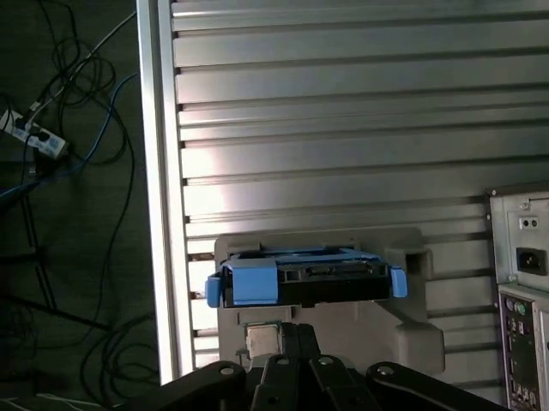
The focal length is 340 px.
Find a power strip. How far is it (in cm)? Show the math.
Location: (50, 145)
Endpoints: (28, 144), (38, 125)
Apparent size = √((38 - 28)² + (144 - 125)²) = 21 px
True size ≈ 7.4 cm
Distance = focal length · true size / apparent size = 340 · 7.4 / 21 = 119.8 cm
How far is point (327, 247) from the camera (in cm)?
33.3
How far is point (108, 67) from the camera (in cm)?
117.1
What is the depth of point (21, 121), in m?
1.132
